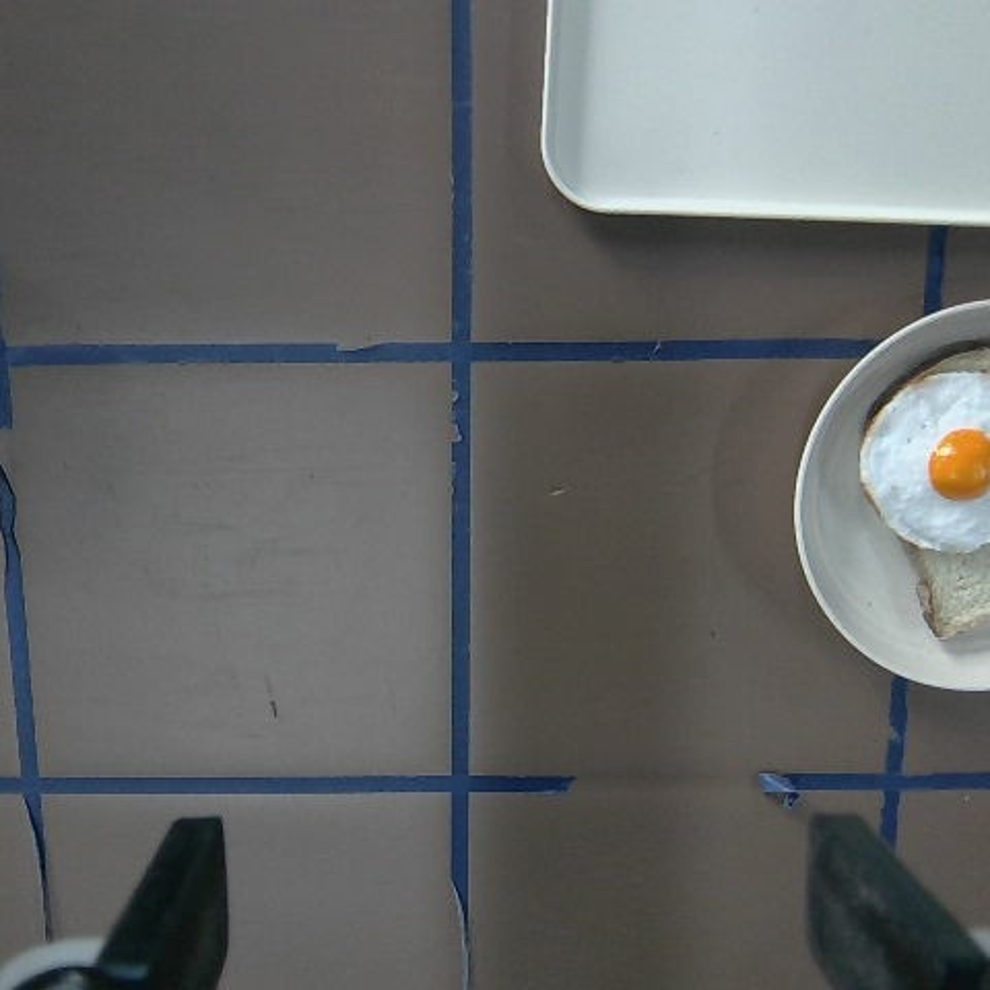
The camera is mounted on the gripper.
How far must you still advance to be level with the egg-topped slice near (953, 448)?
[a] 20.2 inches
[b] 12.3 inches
[b] 12.3 inches
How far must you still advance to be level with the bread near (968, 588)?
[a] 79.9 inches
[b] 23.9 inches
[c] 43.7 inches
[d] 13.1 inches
[d] 13.1 inches
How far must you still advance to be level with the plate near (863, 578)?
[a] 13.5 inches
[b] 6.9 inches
[a] 13.5 inches
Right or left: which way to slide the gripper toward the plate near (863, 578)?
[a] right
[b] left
[a] right
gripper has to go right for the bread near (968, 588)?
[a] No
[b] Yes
[b] Yes
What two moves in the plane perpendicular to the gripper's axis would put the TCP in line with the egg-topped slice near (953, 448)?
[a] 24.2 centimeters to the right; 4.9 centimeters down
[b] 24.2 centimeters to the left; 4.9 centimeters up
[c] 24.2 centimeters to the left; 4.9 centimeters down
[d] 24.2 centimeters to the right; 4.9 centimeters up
[d] 24.2 centimeters to the right; 4.9 centimeters up
